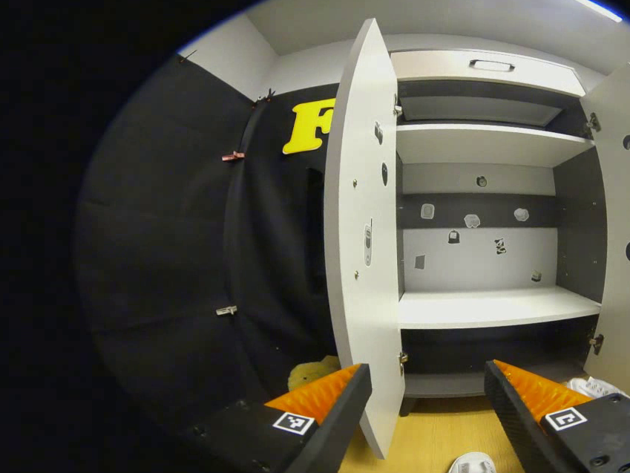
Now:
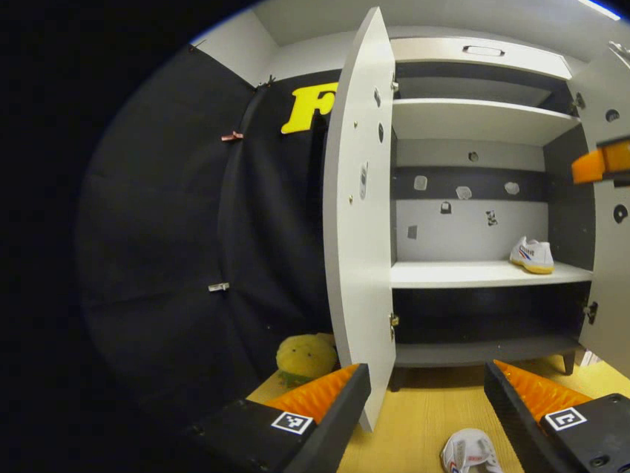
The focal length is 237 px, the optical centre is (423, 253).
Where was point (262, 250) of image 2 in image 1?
[268, 274]
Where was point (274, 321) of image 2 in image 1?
[283, 343]
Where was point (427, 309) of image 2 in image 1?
[435, 341]
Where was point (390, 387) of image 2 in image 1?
[400, 413]
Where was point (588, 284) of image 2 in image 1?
[595, 317]
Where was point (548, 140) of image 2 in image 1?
[559, 162]
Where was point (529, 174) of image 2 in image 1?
[539, 198]
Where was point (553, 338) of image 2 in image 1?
[559, 366]
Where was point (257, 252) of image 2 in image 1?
[264, 275]
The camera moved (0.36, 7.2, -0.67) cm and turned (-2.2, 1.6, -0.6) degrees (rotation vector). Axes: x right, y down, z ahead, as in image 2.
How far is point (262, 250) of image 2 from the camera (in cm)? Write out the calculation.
Same point in image 1: (268, 274)
Lens distortion: too large to triangulate
Estimated depth: about 81.3 cm
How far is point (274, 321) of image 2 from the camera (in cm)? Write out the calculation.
Same point in image 1: (283, 343)
Lens distortion: too large to triangulate
Estimated depth: about 80.9 cm
